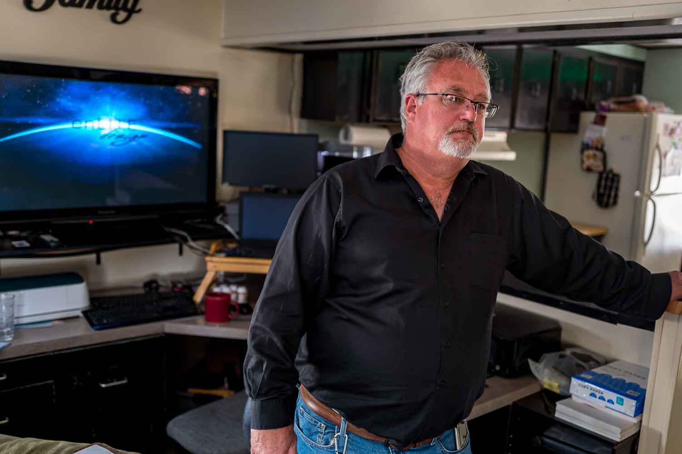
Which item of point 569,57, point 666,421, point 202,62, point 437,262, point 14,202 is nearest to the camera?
point 437,262

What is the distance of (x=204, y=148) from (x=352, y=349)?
6.10ft

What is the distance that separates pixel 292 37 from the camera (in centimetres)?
298

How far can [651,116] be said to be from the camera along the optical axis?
449 cm

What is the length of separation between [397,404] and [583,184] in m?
3.85

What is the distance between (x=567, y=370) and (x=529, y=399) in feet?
0.52

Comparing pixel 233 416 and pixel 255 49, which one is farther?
pixel 255 49

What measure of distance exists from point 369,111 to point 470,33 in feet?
3.90

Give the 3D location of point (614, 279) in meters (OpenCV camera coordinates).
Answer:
(0.72, 0.14, 1.79)

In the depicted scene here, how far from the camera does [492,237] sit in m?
1.65

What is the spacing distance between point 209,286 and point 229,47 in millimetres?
1186

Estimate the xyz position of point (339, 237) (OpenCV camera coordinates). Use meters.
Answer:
(0.00, 0.02, 1.58)

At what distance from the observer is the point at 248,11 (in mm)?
3208

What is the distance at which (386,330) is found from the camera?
5.06 feet

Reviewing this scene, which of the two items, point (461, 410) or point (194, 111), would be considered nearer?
point (461, 410)

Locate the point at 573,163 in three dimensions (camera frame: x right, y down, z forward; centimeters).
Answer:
(169, -46, 501)

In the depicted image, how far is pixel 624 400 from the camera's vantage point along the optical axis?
192 cm

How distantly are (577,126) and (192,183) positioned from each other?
293 centimetres

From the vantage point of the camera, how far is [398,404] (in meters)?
1.54

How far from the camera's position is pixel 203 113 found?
3177 millimetres

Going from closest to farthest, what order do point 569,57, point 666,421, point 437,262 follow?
point 437,262 → point 666,421 → point 569,57

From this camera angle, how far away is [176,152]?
10.2ft
